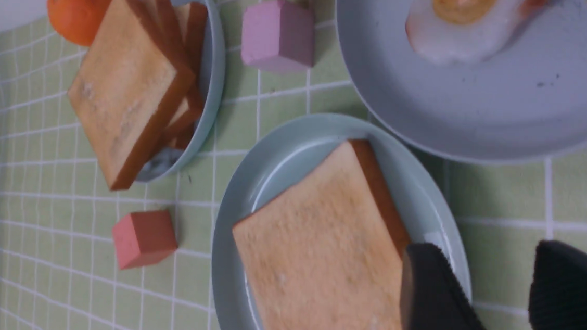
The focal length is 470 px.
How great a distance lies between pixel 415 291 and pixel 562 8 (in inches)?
7.33

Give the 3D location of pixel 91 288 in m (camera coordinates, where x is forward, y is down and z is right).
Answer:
(0.495, 0.128, -0.210)

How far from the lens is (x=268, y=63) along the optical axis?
1.003 ft

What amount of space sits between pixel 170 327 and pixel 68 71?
33.2cm

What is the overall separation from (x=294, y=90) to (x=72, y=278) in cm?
36.2

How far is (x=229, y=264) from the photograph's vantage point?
34.3 cm

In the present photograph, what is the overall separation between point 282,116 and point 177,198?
0.13 metres

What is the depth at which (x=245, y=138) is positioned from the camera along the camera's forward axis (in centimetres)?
35.3

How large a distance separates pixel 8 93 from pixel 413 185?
25.53 inches

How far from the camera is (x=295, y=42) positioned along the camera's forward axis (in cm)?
30.2

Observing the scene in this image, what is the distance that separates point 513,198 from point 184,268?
0.873 feet

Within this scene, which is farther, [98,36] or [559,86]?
[98,36]

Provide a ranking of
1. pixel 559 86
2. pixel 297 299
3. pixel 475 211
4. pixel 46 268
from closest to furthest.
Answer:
pixel 559 86
pixel 475 211
pixel 297 299
pixel 46 268

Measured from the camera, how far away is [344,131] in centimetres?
28.2

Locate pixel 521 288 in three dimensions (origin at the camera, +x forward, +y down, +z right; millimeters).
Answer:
(224, 58, 108)

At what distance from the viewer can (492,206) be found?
235mm

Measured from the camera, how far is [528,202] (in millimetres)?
224

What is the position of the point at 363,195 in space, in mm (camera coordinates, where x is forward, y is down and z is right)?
(256, 17, 38)

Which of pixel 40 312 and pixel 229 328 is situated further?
pixel 40 312

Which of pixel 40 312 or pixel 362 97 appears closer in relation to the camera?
pixel 362 97

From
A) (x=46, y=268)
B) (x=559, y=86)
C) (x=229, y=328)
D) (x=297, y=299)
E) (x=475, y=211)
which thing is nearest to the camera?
(x=559, y=86)

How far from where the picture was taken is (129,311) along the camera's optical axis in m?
0.45

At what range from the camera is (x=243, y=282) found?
33.8 cm
